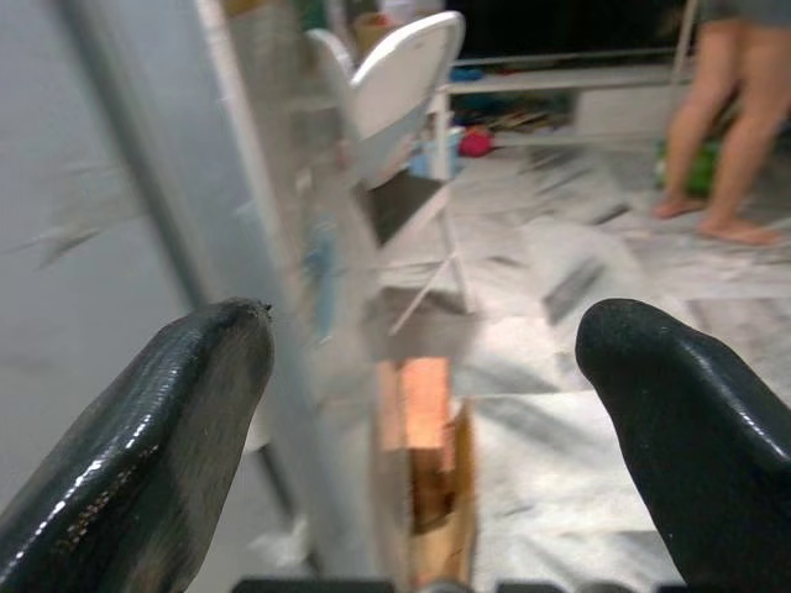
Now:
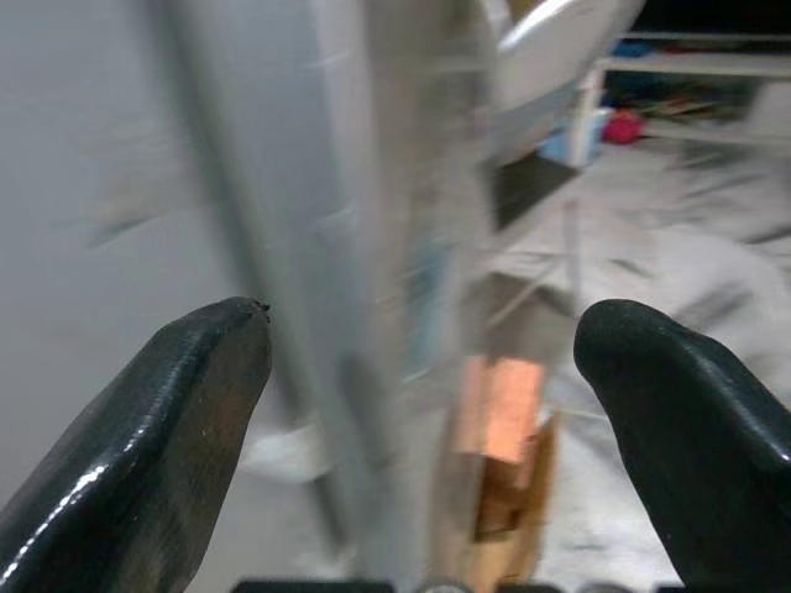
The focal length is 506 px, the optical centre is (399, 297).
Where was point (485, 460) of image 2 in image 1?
[410, 452]
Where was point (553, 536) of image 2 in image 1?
[485, 509]
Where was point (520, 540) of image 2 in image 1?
[458, 520]
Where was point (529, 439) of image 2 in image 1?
[447, 426]
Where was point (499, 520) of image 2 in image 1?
[436, 509]
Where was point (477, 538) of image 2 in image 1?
[419, 530]
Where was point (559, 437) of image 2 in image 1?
[473, 421]
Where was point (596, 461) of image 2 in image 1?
[509, 434]
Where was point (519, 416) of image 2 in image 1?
[434, 407]
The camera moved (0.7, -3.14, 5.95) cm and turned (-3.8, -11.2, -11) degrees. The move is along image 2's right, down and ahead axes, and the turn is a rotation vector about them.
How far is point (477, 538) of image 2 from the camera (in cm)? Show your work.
In image 1: (419, 530)
Lens distortion: small
With the camera's turn undone = (419, 530) rotated by (3.8, 11.2, 11) degrees = (476, 503)
Shift in y = 503 − 538 = -35 px
Pixels from centre = 503 − 297 = 206 px
Depth = (focal length × move down − pixels from centre × move ahead) ÷ shift = (506 × (-3.14) − 206 × 5.95) ÷ (-35) = (-1588.84 − 1225.7) ÷ (-35) = -2814.54 ÷ (-35) = 80.4 cm
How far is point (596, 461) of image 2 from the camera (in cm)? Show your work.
In image 1: (509, 434)
Lens distortion: small
With the camera's turn undone = (509, 434) rotated by (3.8, 11.2, 11) degrees = (588, 434)
Shift in y = 434 − 461 = -27 px
Pixels from centre = 434 − 297 = 137 px
Depth = (focal length × move down − pixels from centre × move ahead) ÷ shift = (506 × (-3.14) − 137 × 5.95) ÷ (-27) = (-1588.84 − 815.15) ÷ (-27) = -2403.99 ÷ (-27) = 89.0 cm
